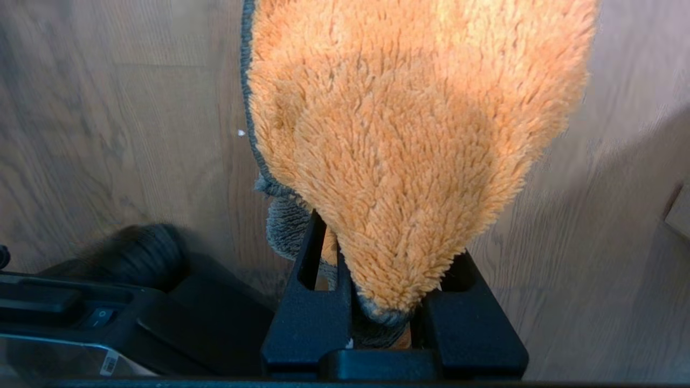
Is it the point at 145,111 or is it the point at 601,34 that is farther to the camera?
the point at 145,111

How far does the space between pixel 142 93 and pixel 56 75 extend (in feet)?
0.371

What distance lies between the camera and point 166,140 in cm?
46.7

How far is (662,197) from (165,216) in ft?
2.233

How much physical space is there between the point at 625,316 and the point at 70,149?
0.855 m

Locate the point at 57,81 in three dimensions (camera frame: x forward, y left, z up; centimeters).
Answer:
(44.4, 37.1, 14.8)

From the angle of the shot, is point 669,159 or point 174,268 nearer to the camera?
point 669,159

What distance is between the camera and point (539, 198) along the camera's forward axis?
0.440 meters

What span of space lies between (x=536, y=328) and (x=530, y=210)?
220 mm

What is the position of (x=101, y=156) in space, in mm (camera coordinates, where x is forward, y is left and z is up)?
(485, 343, 57)

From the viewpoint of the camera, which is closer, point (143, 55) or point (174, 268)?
point (143, 55)

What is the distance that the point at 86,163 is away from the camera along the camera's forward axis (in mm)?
492

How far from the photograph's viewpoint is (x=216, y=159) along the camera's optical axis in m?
0.472

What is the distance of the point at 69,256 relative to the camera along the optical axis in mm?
568

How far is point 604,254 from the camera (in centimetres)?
47.7

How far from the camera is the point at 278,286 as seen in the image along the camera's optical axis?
553 millimetres

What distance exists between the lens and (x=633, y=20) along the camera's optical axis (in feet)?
1.149

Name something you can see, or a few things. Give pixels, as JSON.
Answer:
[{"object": "cloth", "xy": [409, 135]}]
